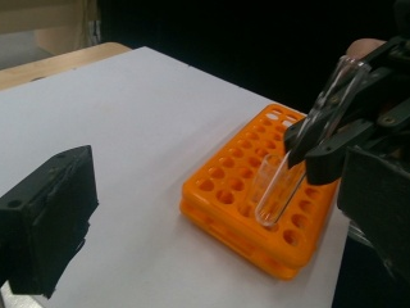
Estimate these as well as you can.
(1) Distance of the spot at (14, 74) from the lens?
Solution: The camera is separated from the spot at (14, 74) by 0.47m.
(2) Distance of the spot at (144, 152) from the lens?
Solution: The camera is separated from the spot at (144, 152) by 0.36m.
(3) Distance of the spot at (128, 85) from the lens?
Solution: The camera is separated from the spot at (128, 85) by 0.48m.
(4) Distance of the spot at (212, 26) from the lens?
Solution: The camera is separated from the spot at (212, 26) by 1.22m.
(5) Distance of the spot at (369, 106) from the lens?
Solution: The camera is separated from the spot at (369, 106) by 0.19m.
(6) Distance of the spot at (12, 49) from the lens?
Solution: The camera is separated from the spot at (12, 49) by 1.90m.
